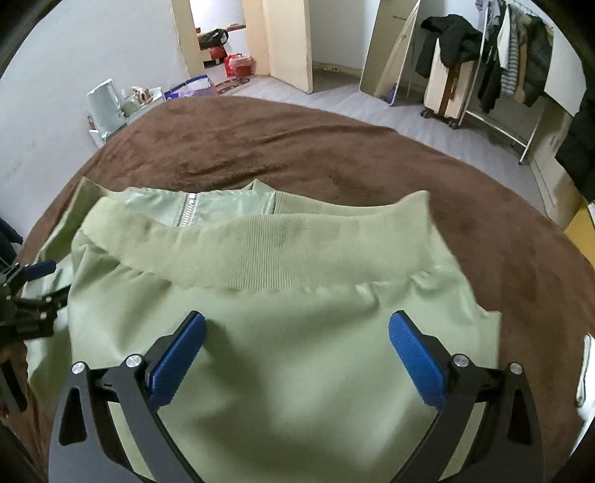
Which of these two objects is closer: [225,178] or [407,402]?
[407,402]

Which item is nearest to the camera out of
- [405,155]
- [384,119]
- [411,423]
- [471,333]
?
[411,423]

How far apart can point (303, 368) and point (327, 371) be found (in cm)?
1.4

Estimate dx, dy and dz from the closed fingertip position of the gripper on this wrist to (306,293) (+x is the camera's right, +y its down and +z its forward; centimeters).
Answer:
(0.5, -0.9, 1.3)

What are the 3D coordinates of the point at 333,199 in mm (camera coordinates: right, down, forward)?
(37, -48, 219)

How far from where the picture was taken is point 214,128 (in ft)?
1.020

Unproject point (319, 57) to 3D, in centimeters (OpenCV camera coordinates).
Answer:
(22.3, -176.1, 156.4)

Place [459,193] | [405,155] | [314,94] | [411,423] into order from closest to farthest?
1. [411,423]
2. [459,193]
3. [405,155]
4. [314,94]

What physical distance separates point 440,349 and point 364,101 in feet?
5.434

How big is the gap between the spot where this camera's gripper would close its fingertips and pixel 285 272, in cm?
2.9

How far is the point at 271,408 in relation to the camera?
103 mm

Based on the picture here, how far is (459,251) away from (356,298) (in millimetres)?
125

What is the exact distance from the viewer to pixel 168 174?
10.40 inches

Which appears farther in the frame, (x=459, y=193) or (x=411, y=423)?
(x=459, y=193)

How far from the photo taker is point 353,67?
1491 mm

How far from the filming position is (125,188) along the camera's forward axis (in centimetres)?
26.1

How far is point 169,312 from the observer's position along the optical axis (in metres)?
0.127

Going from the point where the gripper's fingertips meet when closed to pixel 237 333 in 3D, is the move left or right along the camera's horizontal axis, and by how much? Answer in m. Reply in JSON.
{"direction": "left", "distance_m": 0.035}

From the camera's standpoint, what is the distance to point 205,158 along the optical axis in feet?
0.889

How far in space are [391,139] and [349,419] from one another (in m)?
0.312

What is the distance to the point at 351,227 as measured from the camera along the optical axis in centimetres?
16.5

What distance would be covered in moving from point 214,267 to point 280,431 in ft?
0.369

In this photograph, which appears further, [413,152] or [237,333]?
[413,152]

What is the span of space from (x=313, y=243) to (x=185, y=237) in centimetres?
9.7

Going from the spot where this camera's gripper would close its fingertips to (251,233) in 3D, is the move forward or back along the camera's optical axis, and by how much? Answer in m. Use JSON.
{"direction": "forward", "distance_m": 0.028}

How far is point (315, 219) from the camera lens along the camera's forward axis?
165 mm

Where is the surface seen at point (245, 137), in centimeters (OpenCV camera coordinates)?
(-7.0, -15.5, 28.7)
